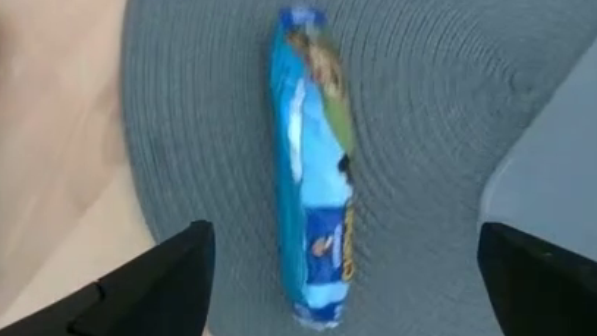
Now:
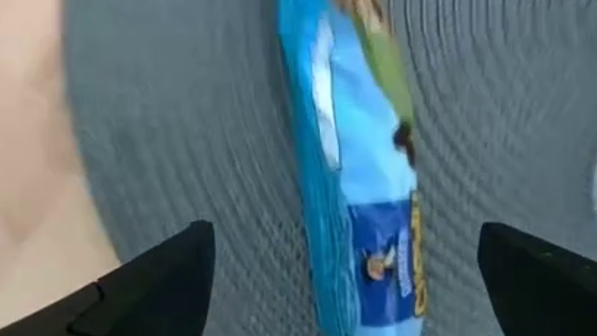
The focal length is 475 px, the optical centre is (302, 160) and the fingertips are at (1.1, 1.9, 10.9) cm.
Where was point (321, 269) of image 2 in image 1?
[285, 246]
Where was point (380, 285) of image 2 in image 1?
[320, 259]
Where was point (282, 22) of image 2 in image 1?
[271, 82]
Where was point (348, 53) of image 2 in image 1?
[313, 106]
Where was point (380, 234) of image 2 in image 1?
[324, 227]
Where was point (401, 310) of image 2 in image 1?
[333, 276]
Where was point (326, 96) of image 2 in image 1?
[296, 132]
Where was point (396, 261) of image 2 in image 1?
[331, 245]
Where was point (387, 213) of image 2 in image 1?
[329, 214]
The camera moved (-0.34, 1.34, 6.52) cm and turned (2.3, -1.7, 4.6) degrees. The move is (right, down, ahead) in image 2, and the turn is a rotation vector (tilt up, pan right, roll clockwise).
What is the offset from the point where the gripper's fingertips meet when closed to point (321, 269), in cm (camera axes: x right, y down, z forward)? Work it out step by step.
Same point in image 1: (285, 246)
Lens distortion: small, but the parallax is too slight for a reliable depth
Estimated depth ≈ 12.4 cm
Right of the camera = (x − centre x) × depth ÷ focal length = (321 − 302) × 12.4 ÷ 475 = 0.5 cm
Down from the camera = (y − centre y) × depth ÷ focal length = (269 − 160) × 12.4 ÷ 475 = 2.8 cm
Offset = (right, down, depth) − fingertips = (0.5, 2.8, 12.4) − (1.1, 1.9, 10.9) = (-0.6, 0.9, 1.5) cm
Would the fingertips close on that exact spot? maybe
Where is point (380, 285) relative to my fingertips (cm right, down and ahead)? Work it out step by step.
Same point in image 1: (320, 259)
Lens distortion: small
With the camera's turn undone = (320, 259) rotated by (-2.3, 1.7, -4.6) degrees = (343, 277)
Shift in x = 343 − 380 = -37 px
Pixels from centre = 343 − 302 = 41 px
Depth = (focal length × move right − pixels from centre × move ahead) ÷ shift = (475 × (-0.34) − 41 × 6.52) ÷ (-37) = (-161.5 − 267.32) ÷ (-37) = -428.82 ÷ (-37) = 11.6 cm
Right of the camera = (x − centre x) × depth ÷ focal length = (380 − 302) × 11.6 ÷ 475 = 1.9 cm
Down from the camera = (y − centre y) × depth ÷ focal length = (285 − 160) × 11.6 ÷ 475 = 3.1 cm
Offset = (right, down, depth) − fingertips = (1.9, 3.1, 11.6) − (1.1, 1.9, 10.9) = (0.8, 1.2, 0.7) cm
Would the fingertips close on that exact spot? maybe
